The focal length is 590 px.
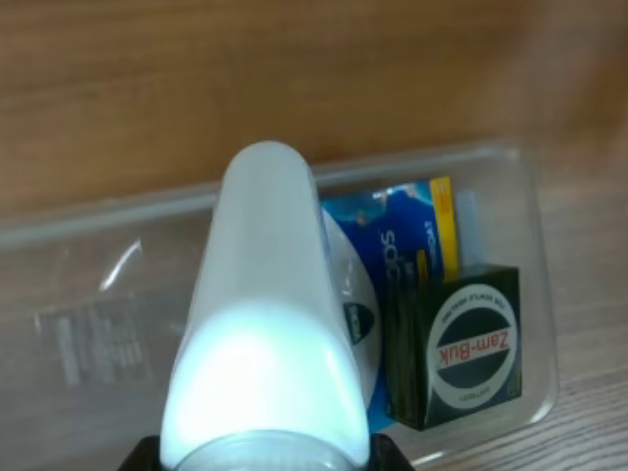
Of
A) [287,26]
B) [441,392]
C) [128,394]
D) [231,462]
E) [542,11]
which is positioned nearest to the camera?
[231,462]

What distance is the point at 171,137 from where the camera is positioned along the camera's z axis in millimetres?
309

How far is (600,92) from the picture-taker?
0.410 m

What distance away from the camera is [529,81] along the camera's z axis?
0.390m

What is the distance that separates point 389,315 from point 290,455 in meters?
0.179

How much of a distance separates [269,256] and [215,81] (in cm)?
23.8

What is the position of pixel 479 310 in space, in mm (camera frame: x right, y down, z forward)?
(72, 33, 259)

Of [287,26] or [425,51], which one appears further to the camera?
[425,51]

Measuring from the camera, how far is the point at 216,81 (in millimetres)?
319

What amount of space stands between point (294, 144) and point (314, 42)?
0.197 ft

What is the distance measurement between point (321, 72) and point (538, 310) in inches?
8.18

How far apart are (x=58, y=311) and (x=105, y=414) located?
0.059 metres

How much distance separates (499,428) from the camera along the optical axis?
380 millimetres

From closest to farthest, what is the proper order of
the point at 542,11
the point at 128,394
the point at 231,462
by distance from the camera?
the point at 231,462 < the point at 128,394 < the point at 542,11

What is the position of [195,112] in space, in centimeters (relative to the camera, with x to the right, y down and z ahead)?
(-6.4, -6.6, 31.4)

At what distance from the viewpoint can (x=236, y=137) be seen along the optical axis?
1.055 ft

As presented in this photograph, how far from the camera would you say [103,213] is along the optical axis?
29.6 centimetres

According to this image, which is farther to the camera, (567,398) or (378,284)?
(567,398)

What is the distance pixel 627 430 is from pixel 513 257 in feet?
0.511

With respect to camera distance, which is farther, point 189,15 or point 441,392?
point 189,15

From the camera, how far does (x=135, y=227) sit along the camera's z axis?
302 millimetres

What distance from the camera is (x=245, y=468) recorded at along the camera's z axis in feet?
0.244

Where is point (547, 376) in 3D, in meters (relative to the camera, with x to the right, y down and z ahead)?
(0.154, 0.094, 0.393)
